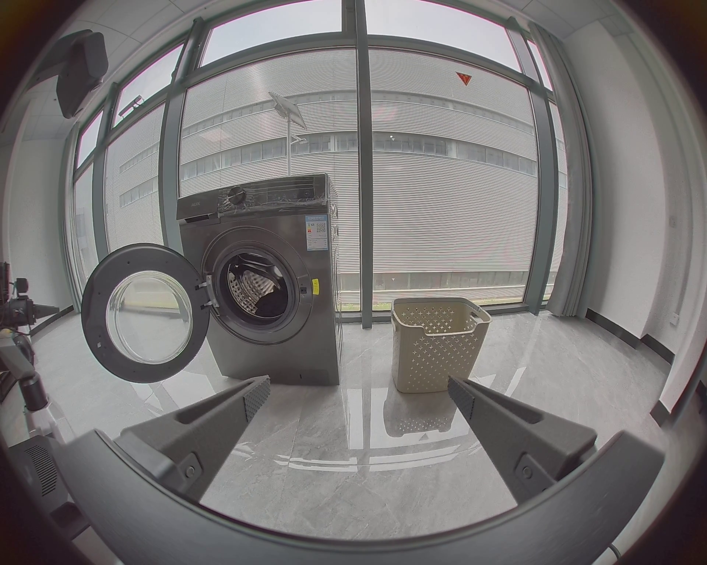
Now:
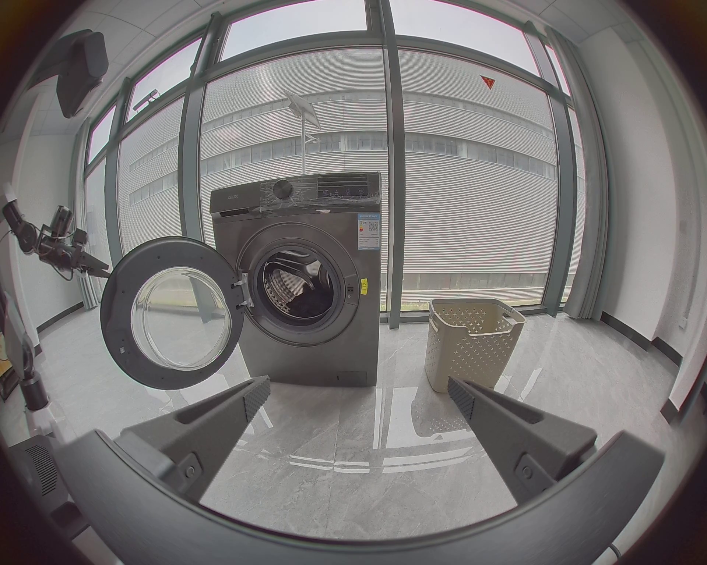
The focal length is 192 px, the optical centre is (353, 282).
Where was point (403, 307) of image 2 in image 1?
[378, 307]
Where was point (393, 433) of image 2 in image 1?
[352, 433]
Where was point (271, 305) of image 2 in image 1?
[235, 305]
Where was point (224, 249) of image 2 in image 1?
[190, 253]
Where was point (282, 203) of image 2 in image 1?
[237, 209]
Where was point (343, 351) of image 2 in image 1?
[303, 349]
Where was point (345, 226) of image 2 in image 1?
[294, 228]
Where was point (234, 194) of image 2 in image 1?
[196, 201]
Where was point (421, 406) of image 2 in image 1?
[382, 406]
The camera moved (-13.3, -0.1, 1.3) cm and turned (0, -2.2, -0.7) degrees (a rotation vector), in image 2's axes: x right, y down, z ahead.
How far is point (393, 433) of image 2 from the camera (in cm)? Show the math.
In image 1: (352, 433)
Lens distortion: too large to triangulate
Depth ≈ 55.8 cm
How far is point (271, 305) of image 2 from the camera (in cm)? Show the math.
In image 1: (235, 305)
Lens distortion: too large to triangulate
Depth ≈ 69.6 cm
